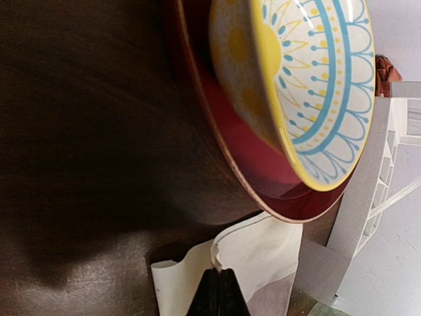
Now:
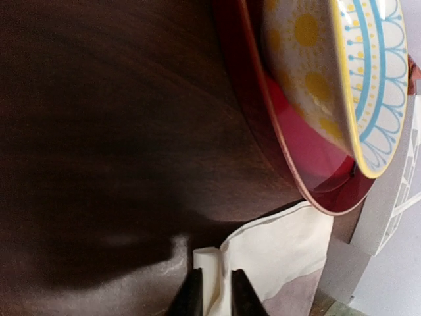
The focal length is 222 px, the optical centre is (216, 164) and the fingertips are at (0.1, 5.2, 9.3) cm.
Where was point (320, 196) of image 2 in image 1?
[286, 204]
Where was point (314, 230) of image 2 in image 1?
[283, 236]
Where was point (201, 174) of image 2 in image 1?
[153, 187]
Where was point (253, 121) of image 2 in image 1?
[204, 134]
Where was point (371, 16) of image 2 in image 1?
[337, 20]
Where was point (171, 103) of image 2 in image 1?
[120, 120]
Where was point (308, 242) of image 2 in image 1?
[277, 249]
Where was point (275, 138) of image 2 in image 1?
[221, 152]
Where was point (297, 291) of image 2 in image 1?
[271, 296]
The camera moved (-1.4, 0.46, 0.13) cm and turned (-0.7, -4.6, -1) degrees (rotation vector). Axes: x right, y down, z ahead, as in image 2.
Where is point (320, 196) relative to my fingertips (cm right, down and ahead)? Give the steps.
Same point in image 1: (286, 204)
Lens distortion: too large to triangulate
Depth by eye ≈ 15.1 cm
Right of the camera ≈ 7.7 cm
Down from the camera ≈ 2.4 cm
From the fingertips = (right, down, depth) − fingertips = (7.7, 2.4, 15.1) − (0.1, 5.2, 9.3) = (7.6, -2.8, 5.8) cm
Between the fingers? no
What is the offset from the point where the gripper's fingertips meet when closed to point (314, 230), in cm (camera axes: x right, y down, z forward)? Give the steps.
Same point in image 1: (283, 236)
Lens distortion: too large to triangulate
Depth by eye ≈ 16.8 cm
Right of the camera ≈ 8.2 cm
Down from the camera ≈ 5.5 cm
From the fingertips = (right, down, depth) − fingertips = (8.2, 5.5, 16.8) − (0.1, 5.2, 9.3) = (8.1, 0.3, 7.5) cm
Between the fingers? no
